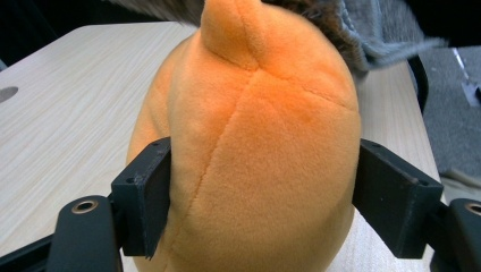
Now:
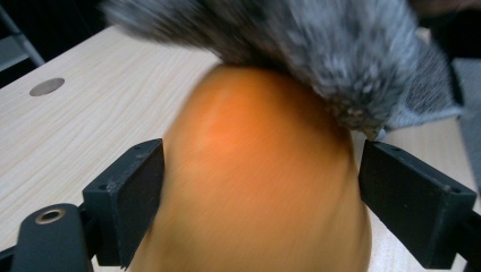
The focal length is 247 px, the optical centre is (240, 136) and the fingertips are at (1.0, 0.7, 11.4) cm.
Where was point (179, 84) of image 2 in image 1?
[141, 84]
